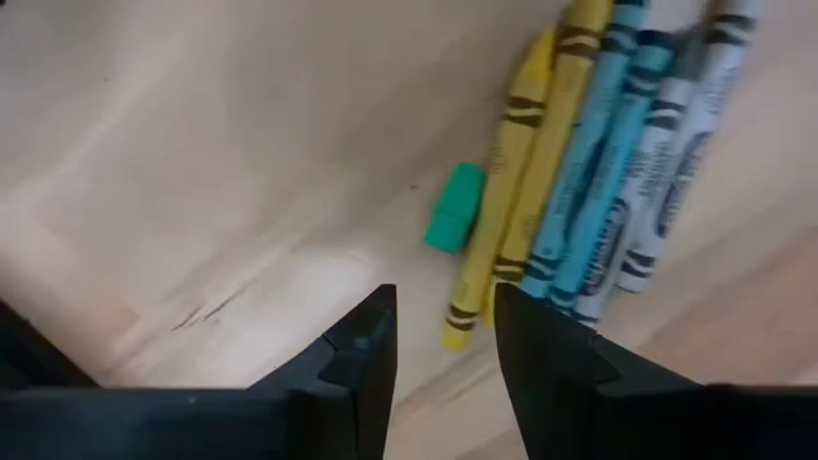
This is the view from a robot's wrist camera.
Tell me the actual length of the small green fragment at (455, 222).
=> Roughly 2.5 cm at its longest.
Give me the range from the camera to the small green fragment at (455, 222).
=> Around 11.3 cm.
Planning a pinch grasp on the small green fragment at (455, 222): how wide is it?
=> Around 1.1 cm across.
